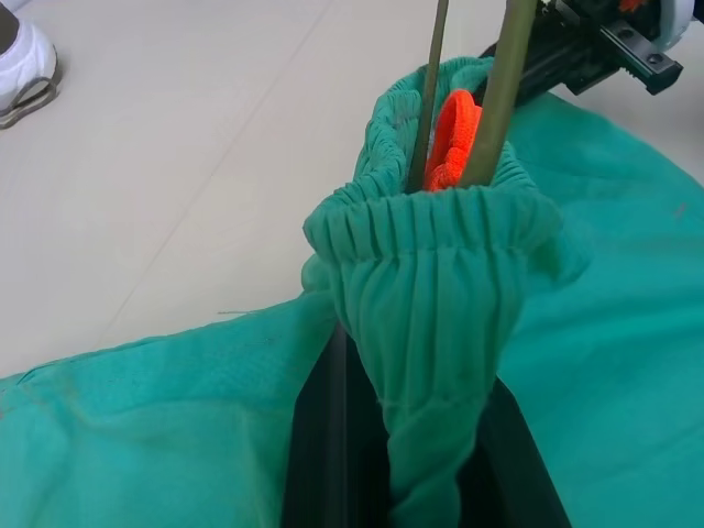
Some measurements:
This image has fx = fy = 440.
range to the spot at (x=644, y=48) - 170 mm
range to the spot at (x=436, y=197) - 57 mm
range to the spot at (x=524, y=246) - 58 mm
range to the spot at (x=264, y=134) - 353 mm
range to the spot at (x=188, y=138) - 360 mm
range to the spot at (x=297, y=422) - 63 mm
